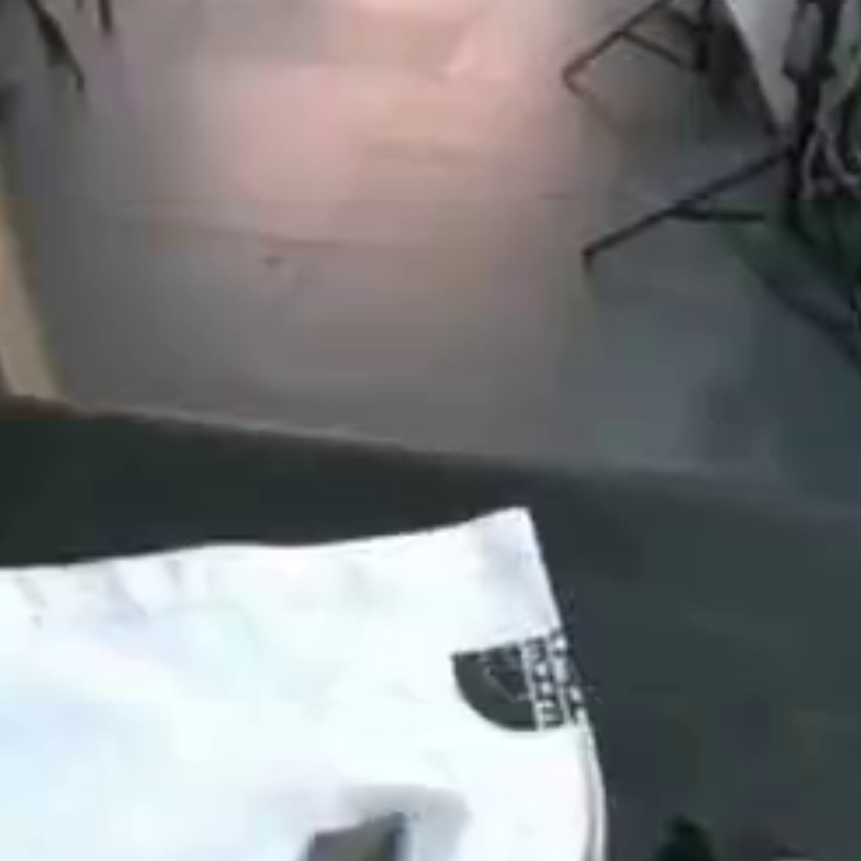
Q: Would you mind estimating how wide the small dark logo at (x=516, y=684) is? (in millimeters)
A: The small dark logo at (x=516, y=684): about 24 millimeters.
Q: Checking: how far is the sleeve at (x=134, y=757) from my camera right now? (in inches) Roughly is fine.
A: It's about 9 inches away.
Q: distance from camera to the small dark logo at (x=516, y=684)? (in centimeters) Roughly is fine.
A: Around 24 centimeters.
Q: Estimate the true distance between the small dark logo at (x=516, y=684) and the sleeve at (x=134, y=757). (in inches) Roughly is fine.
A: It comes to 3 inches.
